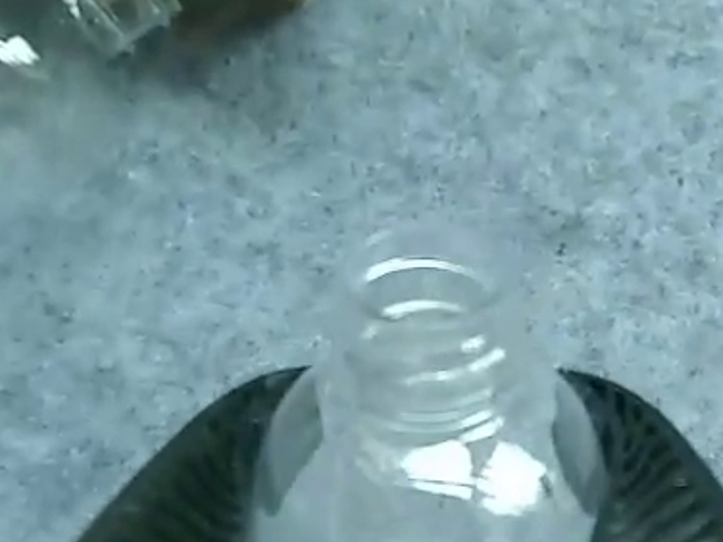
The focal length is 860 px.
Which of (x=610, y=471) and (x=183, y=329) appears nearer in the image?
(x=610, y=471)

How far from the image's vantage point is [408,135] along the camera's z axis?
0.555 ft

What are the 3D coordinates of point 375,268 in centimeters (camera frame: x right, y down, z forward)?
(0.3, -0.1, 17.0)

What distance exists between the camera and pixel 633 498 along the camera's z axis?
0.10m

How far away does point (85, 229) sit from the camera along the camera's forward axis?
0.556 ft

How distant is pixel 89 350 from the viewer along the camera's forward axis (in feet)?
0.56

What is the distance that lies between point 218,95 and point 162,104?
10mm

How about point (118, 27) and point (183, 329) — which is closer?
point (118, 27)

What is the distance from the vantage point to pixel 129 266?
6.70 inches

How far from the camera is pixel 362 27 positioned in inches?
6.56

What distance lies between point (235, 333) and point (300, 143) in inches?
1.53

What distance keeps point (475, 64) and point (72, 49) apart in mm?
75

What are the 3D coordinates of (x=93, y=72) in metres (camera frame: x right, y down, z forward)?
(-0.049, -0.037, 0.167)

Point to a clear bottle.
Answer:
[418, 535]

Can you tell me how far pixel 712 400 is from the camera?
0.18 m

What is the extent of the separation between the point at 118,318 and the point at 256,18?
6.2 centimetres

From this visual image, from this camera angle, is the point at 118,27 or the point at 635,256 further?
the point at 635,256

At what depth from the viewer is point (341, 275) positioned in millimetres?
172
